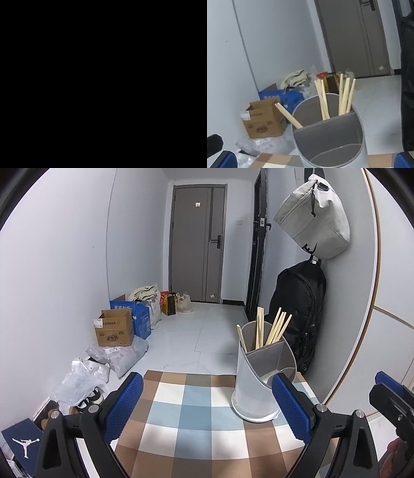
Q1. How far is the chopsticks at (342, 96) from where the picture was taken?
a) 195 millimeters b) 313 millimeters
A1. b) 313 millimeters

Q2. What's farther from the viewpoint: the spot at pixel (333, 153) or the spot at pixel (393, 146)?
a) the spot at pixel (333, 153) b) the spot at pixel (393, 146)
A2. b) the spot at pixel (393, 146)

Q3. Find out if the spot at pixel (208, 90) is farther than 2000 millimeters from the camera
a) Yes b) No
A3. b) No

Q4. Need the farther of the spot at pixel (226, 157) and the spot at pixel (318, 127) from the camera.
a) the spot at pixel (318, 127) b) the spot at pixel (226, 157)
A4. a) the spot at pixel (318, 127)

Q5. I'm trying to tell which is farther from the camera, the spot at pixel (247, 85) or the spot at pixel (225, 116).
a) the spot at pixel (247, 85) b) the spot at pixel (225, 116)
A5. a) the spot at pixel (247, 85)

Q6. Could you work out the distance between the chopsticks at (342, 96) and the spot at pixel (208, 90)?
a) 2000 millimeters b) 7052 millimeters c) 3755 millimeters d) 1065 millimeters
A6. d) 1065 millimeters

